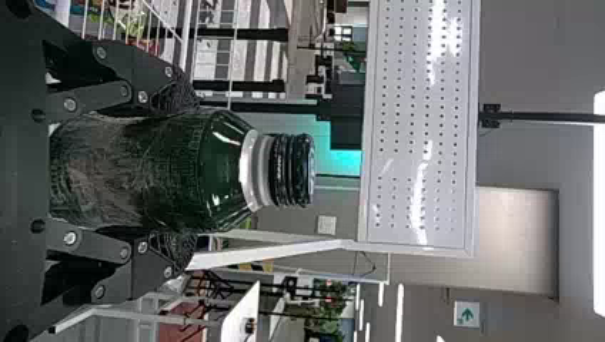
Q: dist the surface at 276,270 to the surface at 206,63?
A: about 1.56 metres
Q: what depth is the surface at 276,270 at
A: about 2.18 metres
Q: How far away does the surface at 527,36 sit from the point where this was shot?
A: about 2.55 metres
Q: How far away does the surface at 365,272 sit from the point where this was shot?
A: about 2.06 metres
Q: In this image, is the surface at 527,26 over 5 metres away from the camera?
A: no
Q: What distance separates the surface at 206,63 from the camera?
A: about 2.23 metres
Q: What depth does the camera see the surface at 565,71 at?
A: about 2.40 metres
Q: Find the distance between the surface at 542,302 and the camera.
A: about 2.11 metres
